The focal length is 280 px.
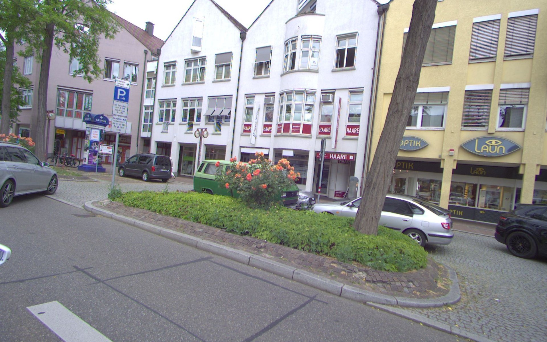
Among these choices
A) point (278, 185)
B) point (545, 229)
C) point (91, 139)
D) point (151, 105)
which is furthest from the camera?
point (151, 105)

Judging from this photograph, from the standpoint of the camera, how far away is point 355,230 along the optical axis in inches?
234

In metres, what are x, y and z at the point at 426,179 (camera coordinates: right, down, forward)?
(9.69, 0.06, 17.96)

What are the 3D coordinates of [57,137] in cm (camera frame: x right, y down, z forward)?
(-2630, -475, 3401)

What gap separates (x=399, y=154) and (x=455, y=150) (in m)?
10.9

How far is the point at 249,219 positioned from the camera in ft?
20.4

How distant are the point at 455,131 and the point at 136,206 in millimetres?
15082

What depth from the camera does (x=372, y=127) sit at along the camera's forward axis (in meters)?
16.6

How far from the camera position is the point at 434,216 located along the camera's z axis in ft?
26.1

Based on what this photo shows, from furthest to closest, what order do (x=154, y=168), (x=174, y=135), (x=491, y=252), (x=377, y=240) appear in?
(x=174, y=135) → (x=154, y=168) → (x=491, y=252) → (x=377, y=240)

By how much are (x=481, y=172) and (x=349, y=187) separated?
717 cm

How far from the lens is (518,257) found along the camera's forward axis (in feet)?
28.2

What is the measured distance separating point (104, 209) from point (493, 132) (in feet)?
55.0

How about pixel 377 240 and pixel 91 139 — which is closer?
pixel 377 240

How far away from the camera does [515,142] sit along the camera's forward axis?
44.0 feet

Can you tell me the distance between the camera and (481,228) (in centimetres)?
1378

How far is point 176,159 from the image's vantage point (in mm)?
25382

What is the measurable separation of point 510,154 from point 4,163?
18894 millimetres

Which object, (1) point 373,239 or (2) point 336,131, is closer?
(1) point 373,239

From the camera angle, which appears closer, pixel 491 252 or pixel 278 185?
pixel 278 185

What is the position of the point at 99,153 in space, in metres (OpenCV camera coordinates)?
(-12.52, -1.75, 20.12)

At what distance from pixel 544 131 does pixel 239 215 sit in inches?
583

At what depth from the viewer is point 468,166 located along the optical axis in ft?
52.9
